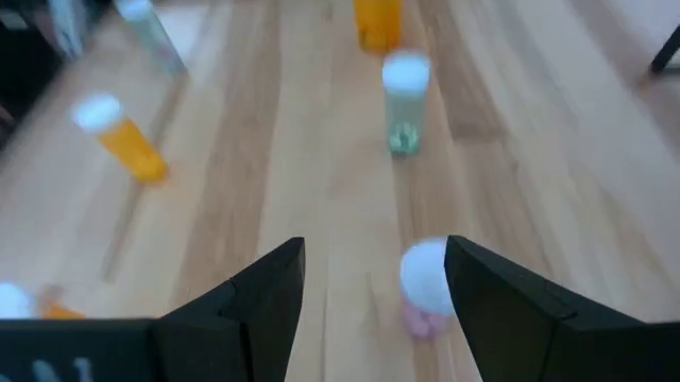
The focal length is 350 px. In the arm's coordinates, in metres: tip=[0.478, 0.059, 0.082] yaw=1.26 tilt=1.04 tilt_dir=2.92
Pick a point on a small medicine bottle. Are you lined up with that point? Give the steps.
Small medicine bottle: pixel (427, 285)
Going straight down, the gripper lands at: (389, 332)
Offset right in the image ≈ 0.016 m
Offset up in the image ≈ -0.001 m
Image right, in the arm's axes = (cos(yaw), sin(yaw)) = (cos(1.26), sin(1.26)) = (0.306, 0.952)
Image up, in the arm's axes = (-sin(yaw), cos(yaw)) = (-0.952, 0.306)
Move = offset right × image right + offset up × image up = 0.016 × (0.306, 0.952) + (-0.001) × (-0.952, 0.306) = (0.006, 0.015) m
Goal = tip + move = (0.478, 0.059) + (0.006, 0.015) = (0.484, 0.074) m
Distance to move = √(0.006² + 0.015²) = 0.016 m
Lined up (within 0.02 m)? 0.016 < 0.02, so yes
